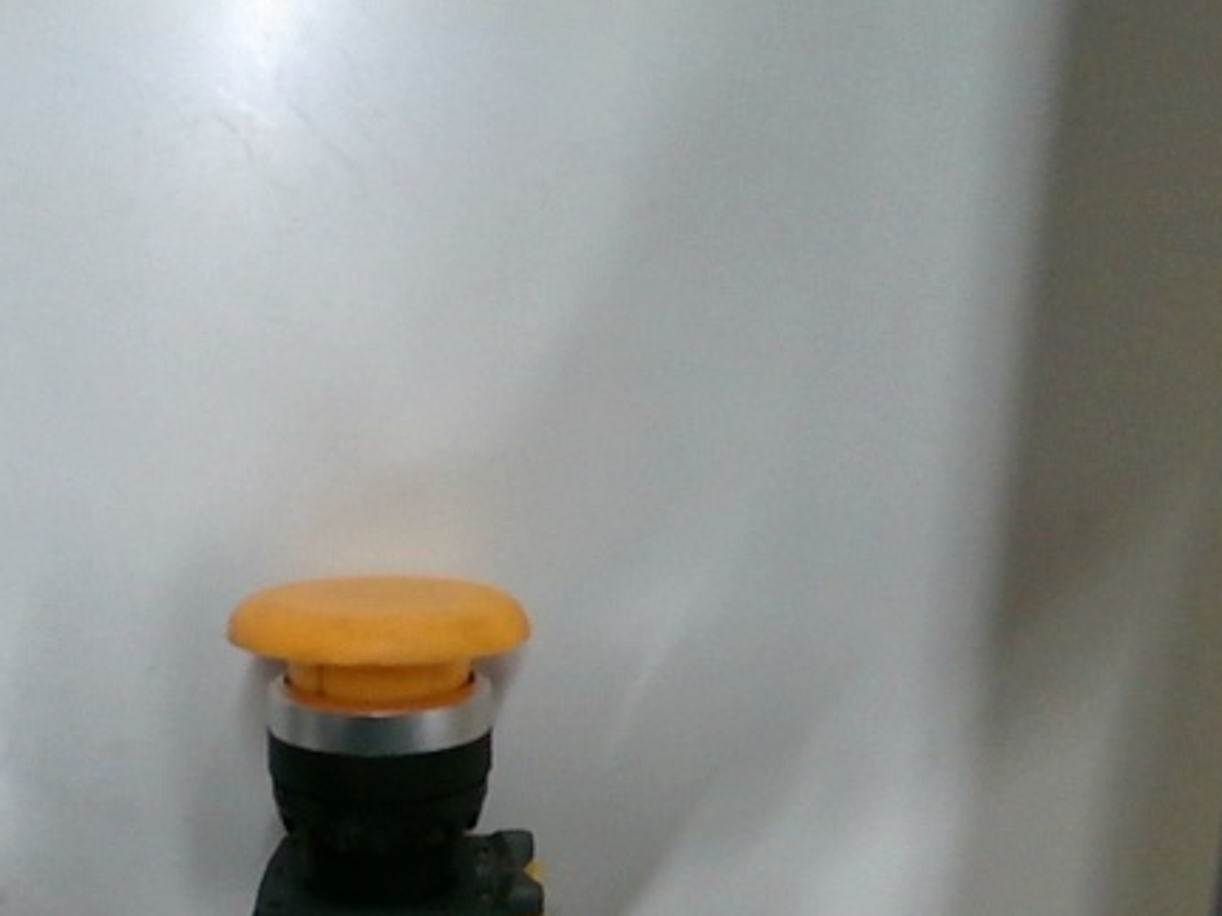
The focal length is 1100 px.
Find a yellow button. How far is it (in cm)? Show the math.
Pixel: (370, 645)
Endpoints: (236, 643), (517, 643)
Size in the image = 517 - 236 = 281 px
Physical size ≈ 3.8 cm
Depth = focal length · physical size / size in the image = 1100 · 3.8 / 281 = 14.9 cm
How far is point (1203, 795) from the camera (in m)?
0.175
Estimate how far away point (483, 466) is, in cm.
16.5
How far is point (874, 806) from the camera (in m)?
0.176
